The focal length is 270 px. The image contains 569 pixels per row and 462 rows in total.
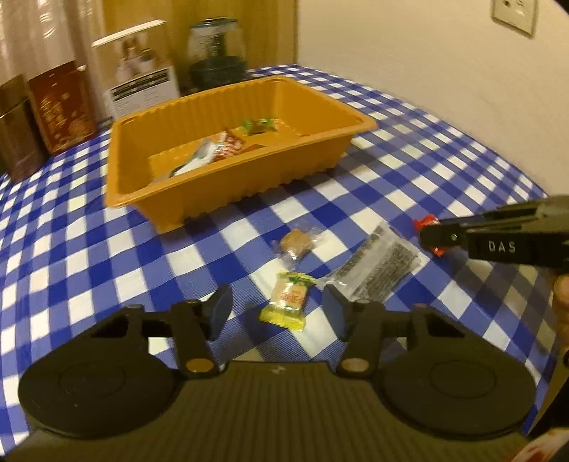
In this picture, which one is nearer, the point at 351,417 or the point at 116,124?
the point at 351,417

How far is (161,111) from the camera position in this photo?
12.66 inches

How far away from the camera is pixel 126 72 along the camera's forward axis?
0.352 metres

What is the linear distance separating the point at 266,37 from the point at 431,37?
0.434 meters

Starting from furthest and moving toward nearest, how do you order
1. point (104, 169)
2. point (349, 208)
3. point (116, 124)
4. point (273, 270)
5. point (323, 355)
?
point (104, 169) > point (116, 124) > point (349, 208) > point (273, 270) > point (323, 355)

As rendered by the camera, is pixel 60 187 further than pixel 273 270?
Yes

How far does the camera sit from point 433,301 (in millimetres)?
183

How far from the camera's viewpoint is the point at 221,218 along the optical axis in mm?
255

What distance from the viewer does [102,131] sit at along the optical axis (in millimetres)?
431

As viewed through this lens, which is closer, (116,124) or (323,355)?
(323,355)

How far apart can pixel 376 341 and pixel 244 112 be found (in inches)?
14.98

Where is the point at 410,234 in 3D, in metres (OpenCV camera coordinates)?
(0.128, 0.010, 0.233)

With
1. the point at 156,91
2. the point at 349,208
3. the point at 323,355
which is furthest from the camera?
the point at 156,91

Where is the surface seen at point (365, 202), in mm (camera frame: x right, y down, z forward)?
(92, -23, 266)

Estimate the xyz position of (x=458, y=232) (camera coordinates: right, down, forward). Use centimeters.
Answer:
(13.8, 0.6, 16.7)

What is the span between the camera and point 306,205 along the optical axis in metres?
0.265

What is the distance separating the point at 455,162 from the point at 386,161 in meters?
0.125

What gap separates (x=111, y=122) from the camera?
46.0 centimetres

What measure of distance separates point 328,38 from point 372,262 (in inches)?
25.07

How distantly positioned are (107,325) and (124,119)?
1.086 feet

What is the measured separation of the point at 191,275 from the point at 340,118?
0.239m

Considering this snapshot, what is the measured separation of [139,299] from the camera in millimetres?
192

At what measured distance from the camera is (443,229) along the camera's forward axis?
0.186m
